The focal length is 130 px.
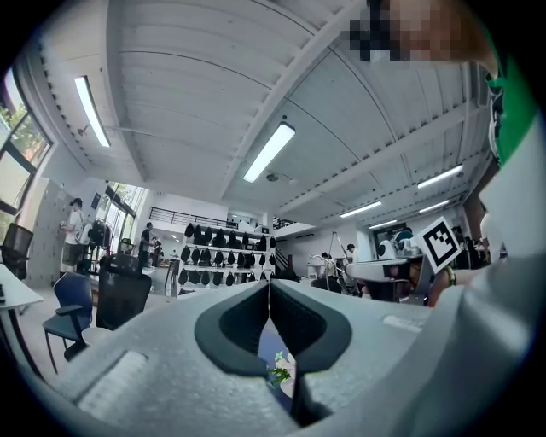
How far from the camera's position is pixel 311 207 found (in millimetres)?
4085

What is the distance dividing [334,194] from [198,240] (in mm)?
3463

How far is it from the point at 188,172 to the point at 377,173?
4.189 m

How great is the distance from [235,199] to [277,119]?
244.7 cm

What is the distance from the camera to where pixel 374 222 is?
5.040 m

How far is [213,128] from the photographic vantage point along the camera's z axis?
1556 millimetres

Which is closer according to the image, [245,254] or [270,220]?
[245,254]

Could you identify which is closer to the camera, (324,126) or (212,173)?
(324,126)

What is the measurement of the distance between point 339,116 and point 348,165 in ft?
3.621

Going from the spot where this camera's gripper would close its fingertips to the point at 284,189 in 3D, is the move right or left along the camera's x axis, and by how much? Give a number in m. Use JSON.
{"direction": "right", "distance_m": 0.326}

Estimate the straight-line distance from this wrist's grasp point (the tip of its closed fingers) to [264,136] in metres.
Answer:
2.059

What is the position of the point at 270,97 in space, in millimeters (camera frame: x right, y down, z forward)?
(-2, -1272, 1092)

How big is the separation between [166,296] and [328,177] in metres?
4.556

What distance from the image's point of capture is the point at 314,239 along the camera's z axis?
6027 millimetres

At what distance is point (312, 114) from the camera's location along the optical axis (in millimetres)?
1385

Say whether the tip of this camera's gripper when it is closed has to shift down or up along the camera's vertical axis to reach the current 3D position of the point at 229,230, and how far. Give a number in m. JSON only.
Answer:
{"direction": "down", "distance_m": 0.234}

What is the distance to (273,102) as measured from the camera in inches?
43.99

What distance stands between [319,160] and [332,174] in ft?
1.887

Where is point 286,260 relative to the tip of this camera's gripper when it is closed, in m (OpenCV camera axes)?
(0.804, 2.324, 6.569)

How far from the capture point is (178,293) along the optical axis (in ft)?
5.945

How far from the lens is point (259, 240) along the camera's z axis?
10.411 feet

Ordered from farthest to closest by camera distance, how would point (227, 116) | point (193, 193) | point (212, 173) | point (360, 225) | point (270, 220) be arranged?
point (360, 225) → point (270, 220) → point (193, 193) → point (212, 173) → point (227, 116)

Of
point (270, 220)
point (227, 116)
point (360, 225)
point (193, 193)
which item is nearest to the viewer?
point (227, 116)

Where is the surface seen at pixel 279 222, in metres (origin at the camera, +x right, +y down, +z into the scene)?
(0.404, 0.284, 6.235)

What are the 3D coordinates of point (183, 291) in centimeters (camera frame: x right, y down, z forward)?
(-156.3, 134.9, 186.6)

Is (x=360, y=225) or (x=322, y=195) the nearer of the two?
(x=322, y=195)

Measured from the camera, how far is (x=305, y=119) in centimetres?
146.1
